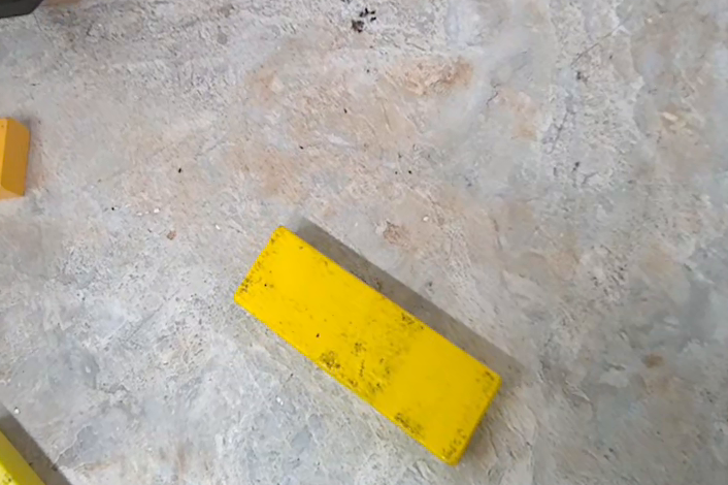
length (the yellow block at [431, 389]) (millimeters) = 90
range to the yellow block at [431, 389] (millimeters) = 221
